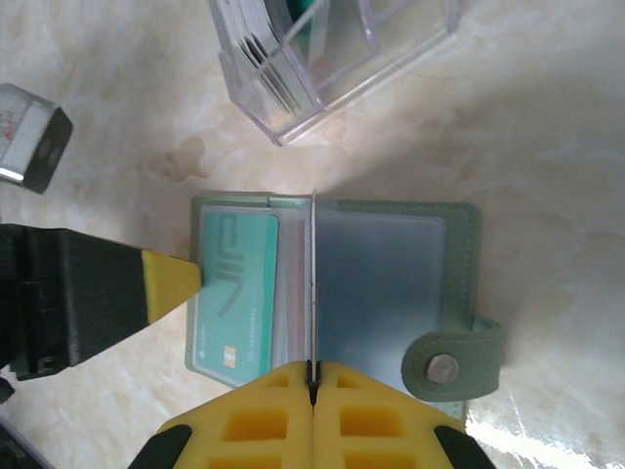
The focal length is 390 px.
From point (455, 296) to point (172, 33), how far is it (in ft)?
0.772

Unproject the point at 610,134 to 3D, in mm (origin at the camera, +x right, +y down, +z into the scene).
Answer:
(93, -32, 118)

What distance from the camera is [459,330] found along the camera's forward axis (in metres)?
0.139

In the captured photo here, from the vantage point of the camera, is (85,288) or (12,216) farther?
(12,216)

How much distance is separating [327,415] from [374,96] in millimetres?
137

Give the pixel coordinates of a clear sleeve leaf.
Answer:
(312, 283)

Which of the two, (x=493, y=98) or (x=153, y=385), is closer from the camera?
(x=493, y=98)

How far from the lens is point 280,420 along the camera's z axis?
69 millimetres

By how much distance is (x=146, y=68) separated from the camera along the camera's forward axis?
0.864 ft

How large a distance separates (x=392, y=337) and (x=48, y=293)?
14.8 cm

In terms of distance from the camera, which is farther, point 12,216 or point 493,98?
point 12,216

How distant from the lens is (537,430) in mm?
130

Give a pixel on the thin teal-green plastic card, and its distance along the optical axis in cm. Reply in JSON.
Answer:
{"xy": [235, 294], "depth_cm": 20.0}

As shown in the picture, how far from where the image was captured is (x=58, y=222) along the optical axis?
0.348m

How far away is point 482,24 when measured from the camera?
0.139m

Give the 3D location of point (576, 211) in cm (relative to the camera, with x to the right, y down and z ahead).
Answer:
(8.6, -0.9, 12.3)

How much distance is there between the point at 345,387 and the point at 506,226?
0.298 feet

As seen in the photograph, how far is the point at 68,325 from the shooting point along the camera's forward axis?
0.166m

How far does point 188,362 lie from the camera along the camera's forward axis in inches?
9.39

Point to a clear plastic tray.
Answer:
[294,68]
